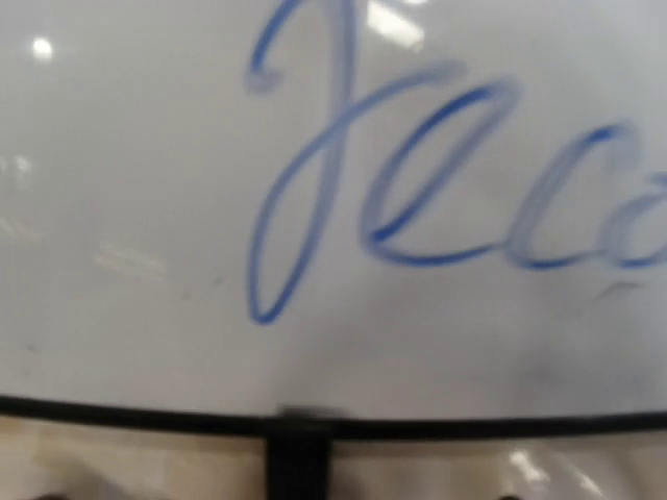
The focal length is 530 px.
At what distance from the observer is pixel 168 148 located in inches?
2.97

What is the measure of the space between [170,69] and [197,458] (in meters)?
0.095

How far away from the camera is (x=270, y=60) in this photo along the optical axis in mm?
70

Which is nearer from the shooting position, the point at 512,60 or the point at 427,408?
the point at 512,60

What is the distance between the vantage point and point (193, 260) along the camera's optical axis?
0.282 ft

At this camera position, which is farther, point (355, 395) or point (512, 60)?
point (355, 395)

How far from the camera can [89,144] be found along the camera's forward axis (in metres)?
0.073

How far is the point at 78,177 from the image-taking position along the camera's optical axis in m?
0.075

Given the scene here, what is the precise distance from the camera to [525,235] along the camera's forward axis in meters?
0.083

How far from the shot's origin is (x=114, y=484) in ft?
0.397

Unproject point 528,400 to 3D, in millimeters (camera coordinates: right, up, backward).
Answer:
(40, -30, -101)

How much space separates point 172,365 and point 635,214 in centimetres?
8.6

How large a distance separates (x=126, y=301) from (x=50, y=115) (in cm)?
3.3

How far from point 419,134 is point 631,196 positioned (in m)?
0.040

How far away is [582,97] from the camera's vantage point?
7.4cm

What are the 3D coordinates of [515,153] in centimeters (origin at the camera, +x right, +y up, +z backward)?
(2.8, 1.5, -7.7)

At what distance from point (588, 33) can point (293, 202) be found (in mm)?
52

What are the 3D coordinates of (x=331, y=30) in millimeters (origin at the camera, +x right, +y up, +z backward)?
(0, 30, -68)

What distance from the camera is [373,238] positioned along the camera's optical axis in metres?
0.085

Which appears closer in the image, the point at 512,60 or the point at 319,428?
the point at 512,60
